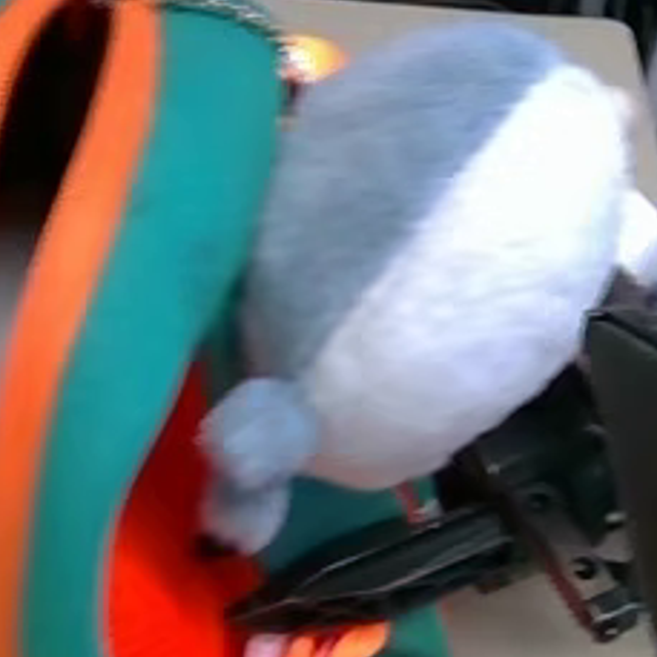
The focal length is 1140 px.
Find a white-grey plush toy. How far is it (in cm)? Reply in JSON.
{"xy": [437, 245], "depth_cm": 18.8}
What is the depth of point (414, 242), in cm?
18.8
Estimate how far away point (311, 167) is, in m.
0.20
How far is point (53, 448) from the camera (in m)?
0.19
